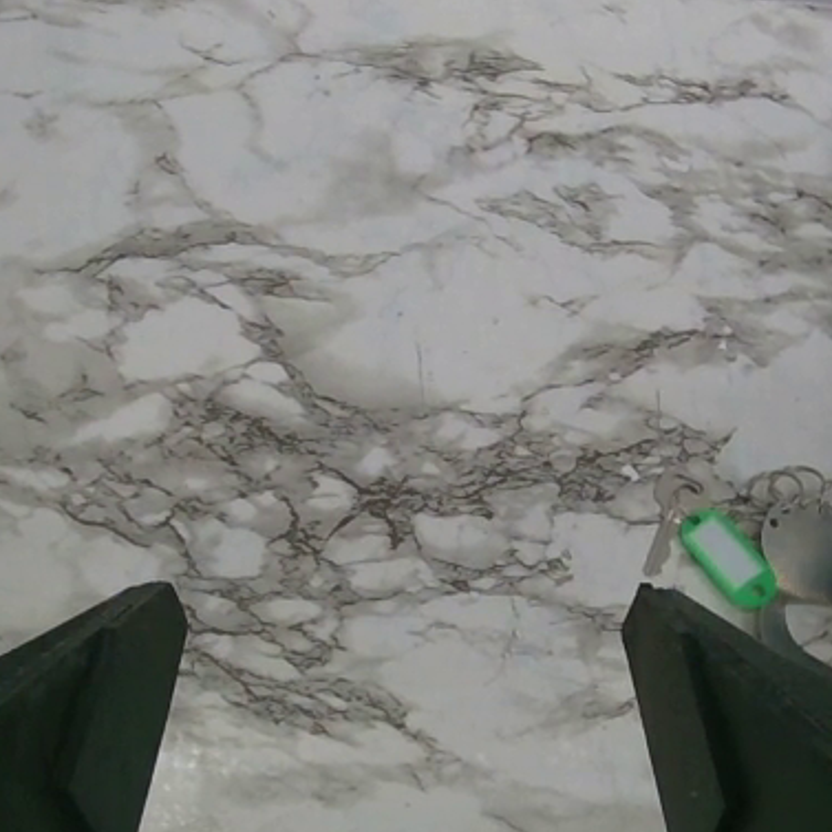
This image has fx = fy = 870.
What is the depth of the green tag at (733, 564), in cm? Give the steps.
Real size: about 4.8 cm
Endpoints: (693, 515), (766, 603)
Apparent size = sqrt((766 - 693)^2 + (603 - 515)^2) = 114 px
Distance = focal length * real size / apparent size = 870 * 4.8 / 114 = 36.6 cm
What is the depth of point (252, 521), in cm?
34.9
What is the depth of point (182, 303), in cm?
37.9
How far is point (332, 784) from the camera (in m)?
0.320
